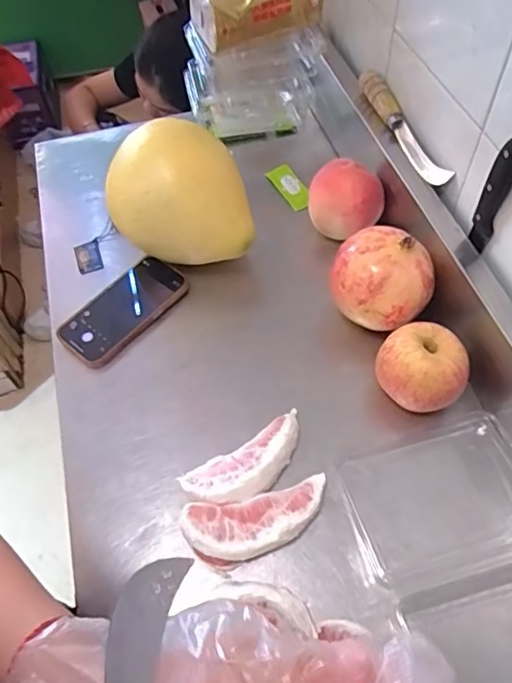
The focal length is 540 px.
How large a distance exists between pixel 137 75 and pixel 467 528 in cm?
100.2

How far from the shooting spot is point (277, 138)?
2.606 feet

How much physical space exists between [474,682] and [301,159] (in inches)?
26.96

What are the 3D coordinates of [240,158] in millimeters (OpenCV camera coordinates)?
(-22, -260, 763)

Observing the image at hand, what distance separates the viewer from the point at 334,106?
31.00 inches

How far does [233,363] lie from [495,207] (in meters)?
0.304

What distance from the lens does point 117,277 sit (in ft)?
2.094

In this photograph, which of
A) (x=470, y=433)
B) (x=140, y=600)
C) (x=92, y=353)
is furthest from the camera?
(x=92, y=353)

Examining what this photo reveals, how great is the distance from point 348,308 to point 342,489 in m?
0.183

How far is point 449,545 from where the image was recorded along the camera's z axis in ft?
1.533

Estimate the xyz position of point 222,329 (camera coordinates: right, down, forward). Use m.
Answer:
(-0.039, -0.014, 0.619)

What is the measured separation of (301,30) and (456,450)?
1.820 feet

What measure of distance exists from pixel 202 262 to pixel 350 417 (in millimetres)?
244

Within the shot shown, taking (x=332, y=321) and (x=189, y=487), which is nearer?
(x=189, y=487)

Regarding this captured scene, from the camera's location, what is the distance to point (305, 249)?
0.680m

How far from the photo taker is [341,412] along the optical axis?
552 millimetres

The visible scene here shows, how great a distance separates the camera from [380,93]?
642 millimetres

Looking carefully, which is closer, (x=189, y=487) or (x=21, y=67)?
(x=189, y=487)

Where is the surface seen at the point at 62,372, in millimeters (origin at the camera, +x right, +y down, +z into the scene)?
(-208, 33, 576)

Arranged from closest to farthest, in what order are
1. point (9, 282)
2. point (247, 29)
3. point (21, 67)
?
point (247, 29), point (9, 282), point (21, 67)

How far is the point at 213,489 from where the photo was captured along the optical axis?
1.574ft

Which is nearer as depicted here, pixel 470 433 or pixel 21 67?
pixel 470 433

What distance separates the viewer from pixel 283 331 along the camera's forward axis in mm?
619
